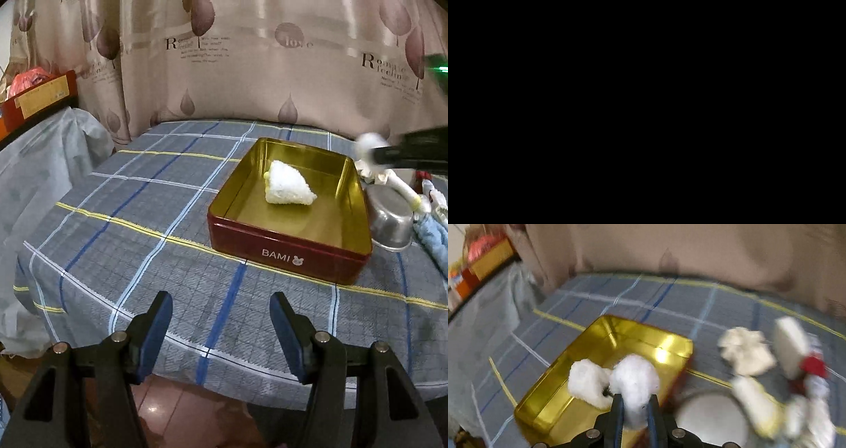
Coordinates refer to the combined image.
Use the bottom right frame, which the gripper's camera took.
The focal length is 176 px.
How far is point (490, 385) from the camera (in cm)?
33.5
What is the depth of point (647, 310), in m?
0.361
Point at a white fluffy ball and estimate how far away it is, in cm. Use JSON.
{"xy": [636, 386], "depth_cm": 11.4}
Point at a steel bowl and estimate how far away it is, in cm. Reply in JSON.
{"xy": [712, 417], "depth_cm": 16.3}
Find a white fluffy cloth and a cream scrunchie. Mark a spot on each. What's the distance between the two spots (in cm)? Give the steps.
White fluffy cloth: pixel (586, 383), depth: about 22.2 cm
Cream scrunchie: pixel (747, 352), depth: about 20.9 cm
Difference across the image: about 22.3 cm
Depth difference = 22.2 - 20.9 = 1.3 cm
Total distance = sqrt(difference across the image^2 + depth difference^2) = sqrt(22.3^2 + 1.3^2) = 22.3 cm
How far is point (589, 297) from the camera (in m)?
0.456
